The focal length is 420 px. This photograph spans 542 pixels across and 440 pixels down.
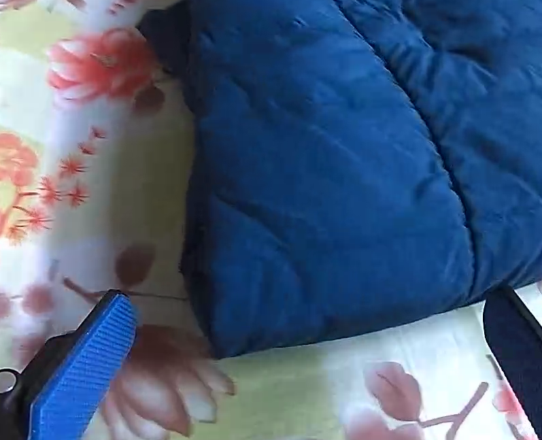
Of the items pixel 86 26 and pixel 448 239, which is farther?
pixel 86 26

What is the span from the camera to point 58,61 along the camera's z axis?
0.214 metres

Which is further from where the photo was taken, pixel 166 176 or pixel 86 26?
pixel 86 26

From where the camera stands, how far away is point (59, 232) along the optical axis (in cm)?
16.4

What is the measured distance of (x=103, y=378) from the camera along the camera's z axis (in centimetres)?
9.9

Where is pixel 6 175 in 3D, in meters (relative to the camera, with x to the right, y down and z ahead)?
(-0.120, -0.017, 0.162)

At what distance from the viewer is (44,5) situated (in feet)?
0.738

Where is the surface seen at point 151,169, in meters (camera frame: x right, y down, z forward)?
(-0.055, -0.022, 0.187)

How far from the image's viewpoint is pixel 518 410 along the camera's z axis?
0.132m

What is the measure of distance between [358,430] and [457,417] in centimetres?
3.8

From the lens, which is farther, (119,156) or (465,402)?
(119,156)

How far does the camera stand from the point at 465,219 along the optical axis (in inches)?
4.95

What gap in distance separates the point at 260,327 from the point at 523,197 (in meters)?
0.099

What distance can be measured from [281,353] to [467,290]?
0.221 feet

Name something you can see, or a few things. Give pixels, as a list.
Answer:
- blue quilted jacket (409,109)

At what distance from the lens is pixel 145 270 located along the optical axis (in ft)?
0.519

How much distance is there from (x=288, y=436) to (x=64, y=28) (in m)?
0.260

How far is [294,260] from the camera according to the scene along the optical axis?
11.7 cm
